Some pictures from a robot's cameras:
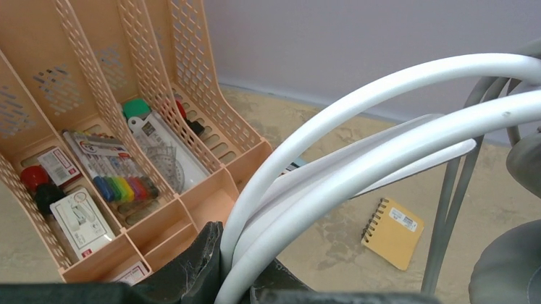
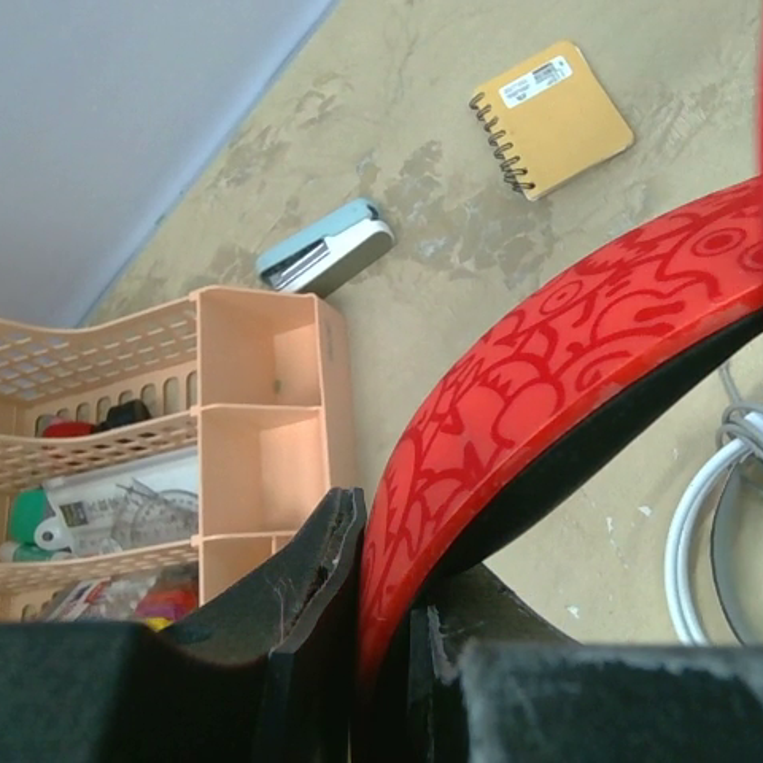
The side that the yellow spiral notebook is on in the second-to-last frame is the right.
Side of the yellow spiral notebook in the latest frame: right.
